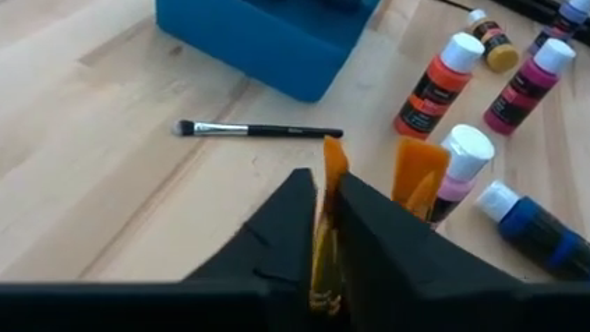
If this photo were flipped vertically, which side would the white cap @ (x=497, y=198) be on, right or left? right
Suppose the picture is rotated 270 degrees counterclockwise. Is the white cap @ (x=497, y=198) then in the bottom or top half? bottom
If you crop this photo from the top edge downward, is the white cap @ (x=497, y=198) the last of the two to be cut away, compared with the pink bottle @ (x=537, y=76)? yes
